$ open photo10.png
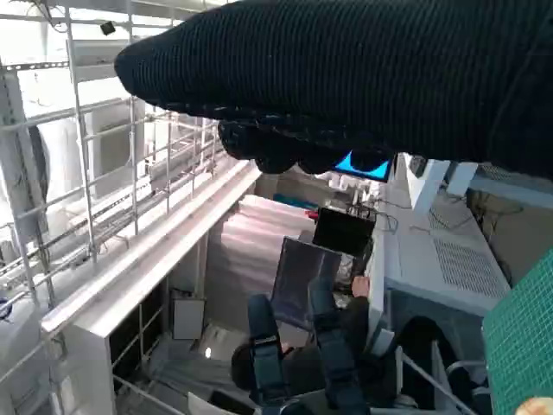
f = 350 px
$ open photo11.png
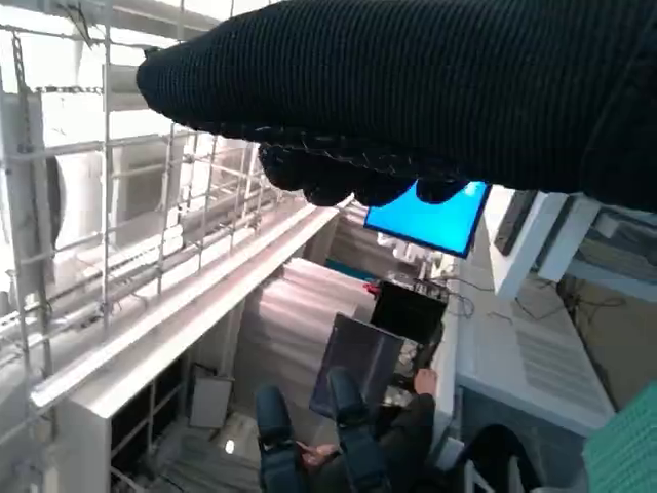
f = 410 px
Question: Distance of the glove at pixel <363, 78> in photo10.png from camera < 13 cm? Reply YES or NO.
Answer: YES

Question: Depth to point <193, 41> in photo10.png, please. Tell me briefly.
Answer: 6.7 cm or so.

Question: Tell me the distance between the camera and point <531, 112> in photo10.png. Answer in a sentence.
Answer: It's about 5.1 cm away.

